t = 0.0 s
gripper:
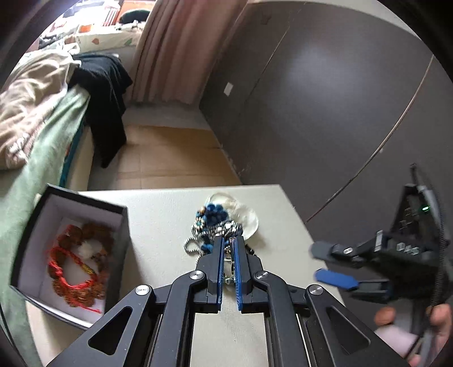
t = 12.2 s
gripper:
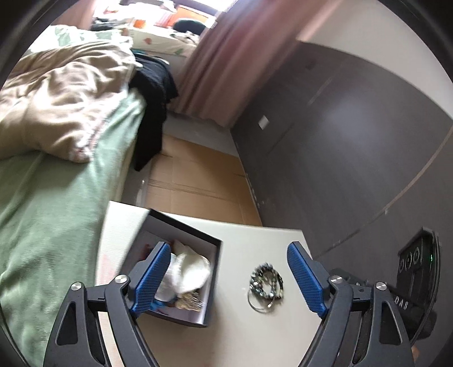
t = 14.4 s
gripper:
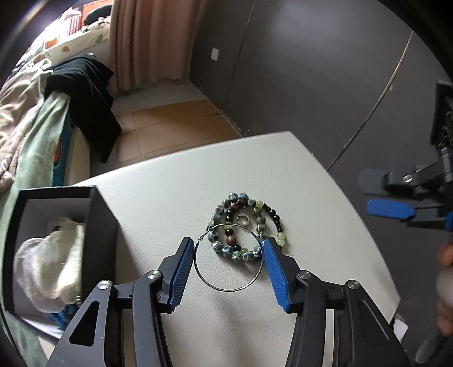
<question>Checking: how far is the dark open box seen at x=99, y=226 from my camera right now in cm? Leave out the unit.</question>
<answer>9.7</answer>
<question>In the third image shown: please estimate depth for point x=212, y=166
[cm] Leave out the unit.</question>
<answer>20.0</answer>
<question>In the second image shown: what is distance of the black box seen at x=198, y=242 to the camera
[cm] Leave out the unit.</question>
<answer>22.5</answer>
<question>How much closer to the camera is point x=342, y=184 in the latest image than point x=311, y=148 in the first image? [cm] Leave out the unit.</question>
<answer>9.1</answer>
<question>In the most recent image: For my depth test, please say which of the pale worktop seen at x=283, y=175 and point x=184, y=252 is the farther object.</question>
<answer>pale worktop seen at x=283, y=175</answer>
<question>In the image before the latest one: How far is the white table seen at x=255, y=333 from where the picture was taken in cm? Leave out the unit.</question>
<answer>20.4</answer>
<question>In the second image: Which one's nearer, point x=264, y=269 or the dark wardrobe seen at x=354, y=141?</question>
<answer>point x=264, y=269</answer>
